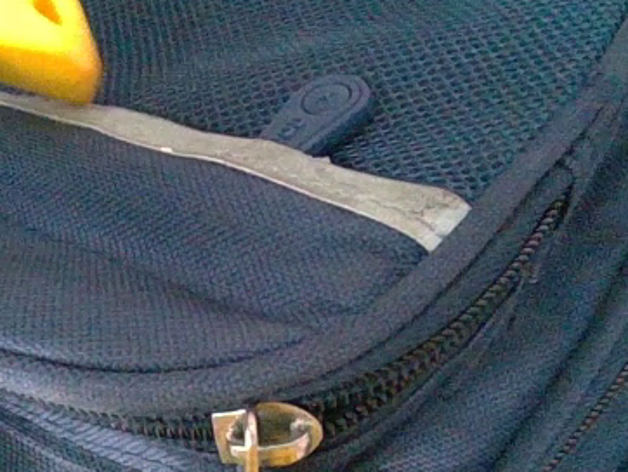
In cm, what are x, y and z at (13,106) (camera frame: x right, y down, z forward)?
(-6.0, -2.6, 13.3)

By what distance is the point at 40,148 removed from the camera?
12.2cm

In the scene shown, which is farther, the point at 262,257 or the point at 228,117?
the point at 228,117

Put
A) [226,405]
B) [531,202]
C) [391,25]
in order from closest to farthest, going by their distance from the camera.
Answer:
[226,405] → [531,202] → [391,25]

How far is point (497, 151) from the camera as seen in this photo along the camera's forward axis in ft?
0.34

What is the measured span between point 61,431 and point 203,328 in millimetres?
28

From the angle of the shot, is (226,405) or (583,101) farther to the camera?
(583,101)

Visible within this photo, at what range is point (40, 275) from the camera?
0.324ft

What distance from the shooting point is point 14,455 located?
0.10 meters

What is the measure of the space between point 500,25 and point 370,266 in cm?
5.6

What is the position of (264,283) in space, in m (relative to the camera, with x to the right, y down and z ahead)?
(-0.007, 0.007, 0.093)

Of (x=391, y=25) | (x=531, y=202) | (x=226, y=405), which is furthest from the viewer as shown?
(x=391, y=25)

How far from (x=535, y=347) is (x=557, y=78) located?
4.2 cm

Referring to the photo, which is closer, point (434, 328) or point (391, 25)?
point (434, 328)

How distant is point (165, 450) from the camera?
0.09 metres

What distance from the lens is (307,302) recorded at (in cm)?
9.0

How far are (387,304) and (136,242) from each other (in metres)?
0.04

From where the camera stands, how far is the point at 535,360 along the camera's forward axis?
0.364ft

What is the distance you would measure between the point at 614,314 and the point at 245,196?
6.9 cm

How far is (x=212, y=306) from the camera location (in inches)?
3.60

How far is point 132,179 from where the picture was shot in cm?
11.2

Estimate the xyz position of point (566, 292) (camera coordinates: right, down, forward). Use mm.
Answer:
(42, 10, 118)

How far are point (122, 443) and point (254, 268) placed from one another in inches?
1.20
